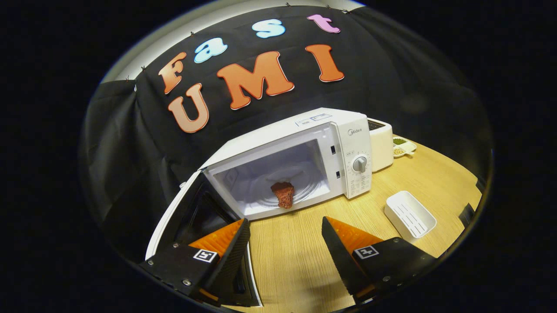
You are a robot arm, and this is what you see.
Which is the more distant of the wooden table located at 296,256 and the small dish located at 403,147?
the small dish
what is distance of the white microwave located at 347,130 to the camera
around 256 mm
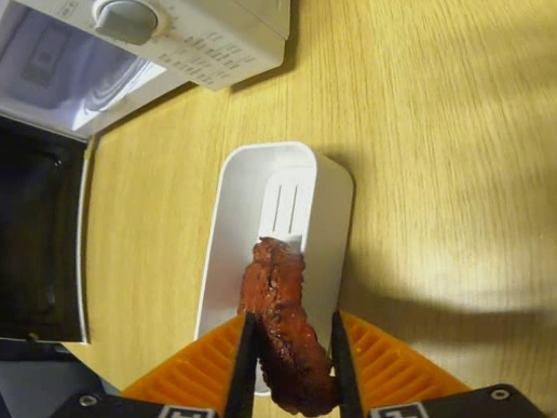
Which is the more distant of the spot at pixel 421,315 and the microwave door located at 4,226?
the microwave door located at 4,226
what is distance of the wooden table located at 539,129 to the camera
around 146 mm
